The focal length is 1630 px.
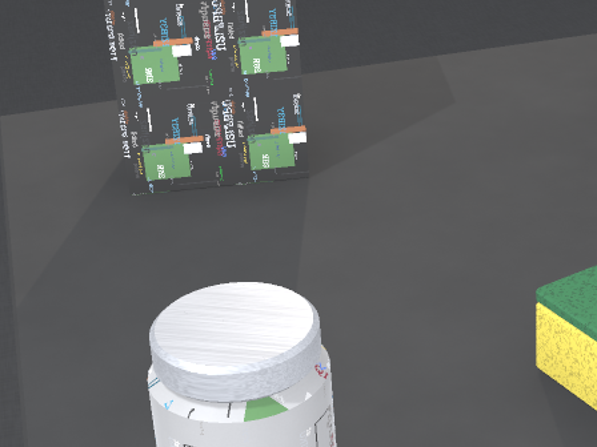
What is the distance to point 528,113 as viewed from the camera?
946 mm

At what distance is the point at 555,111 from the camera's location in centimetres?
94.7

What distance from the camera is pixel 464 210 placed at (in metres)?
0.846

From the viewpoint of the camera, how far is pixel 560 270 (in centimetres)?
78.5

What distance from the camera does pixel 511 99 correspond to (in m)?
0.966

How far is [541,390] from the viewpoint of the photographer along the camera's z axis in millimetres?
697

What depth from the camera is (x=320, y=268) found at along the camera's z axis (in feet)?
2.639

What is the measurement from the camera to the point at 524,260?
2.612 ft
